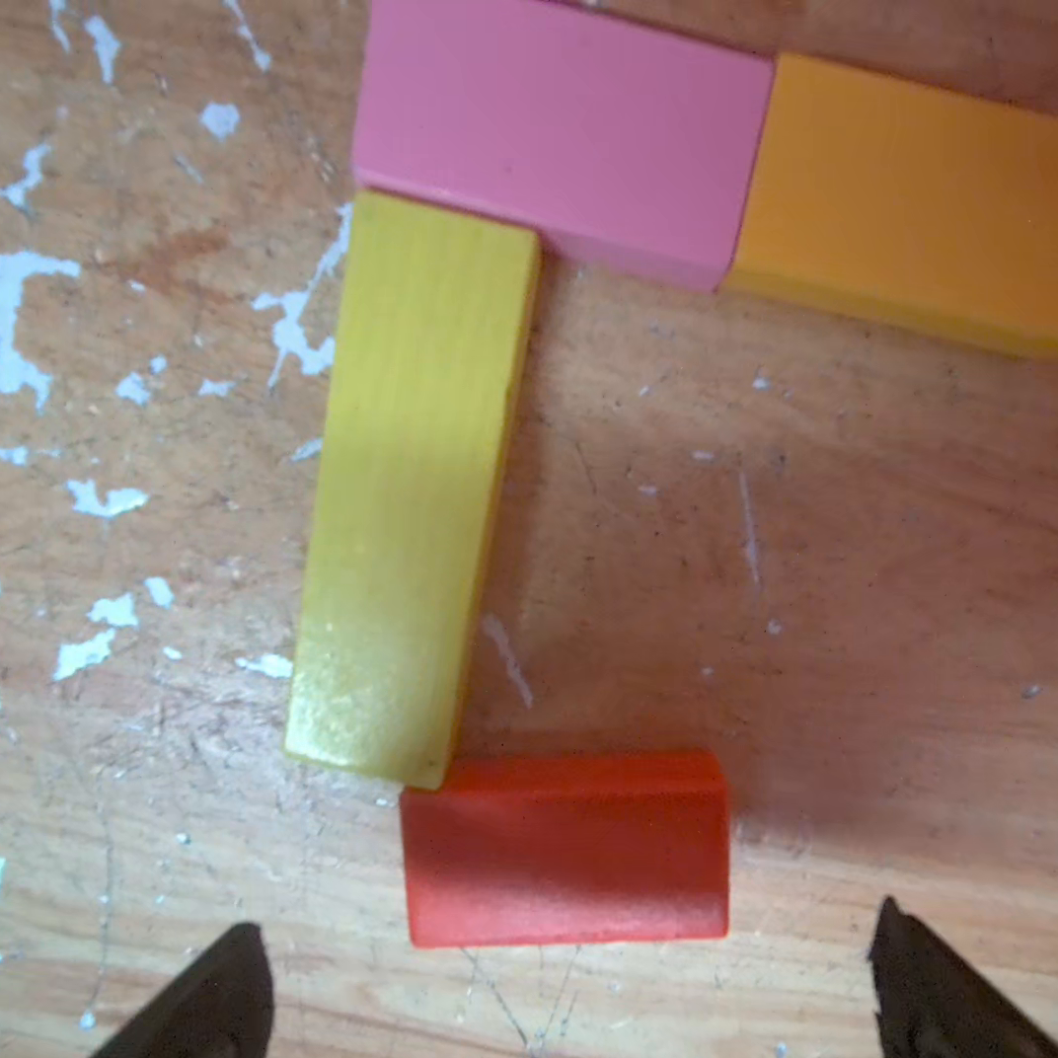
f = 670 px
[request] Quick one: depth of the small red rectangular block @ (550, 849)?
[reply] ~118 millimetres
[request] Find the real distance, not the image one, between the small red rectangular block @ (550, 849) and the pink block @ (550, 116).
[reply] ~112 millimetres
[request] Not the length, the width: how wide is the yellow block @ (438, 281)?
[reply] ~30 millimetres
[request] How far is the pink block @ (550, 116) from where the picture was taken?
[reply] ~103 millimetres
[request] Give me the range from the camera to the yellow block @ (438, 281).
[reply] ~109 millimetres
